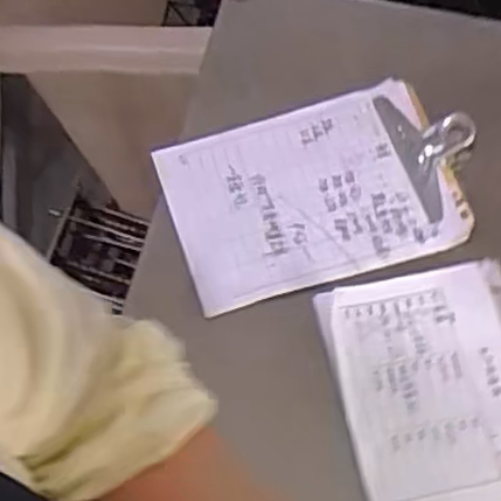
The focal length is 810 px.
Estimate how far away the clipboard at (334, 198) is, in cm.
62.5
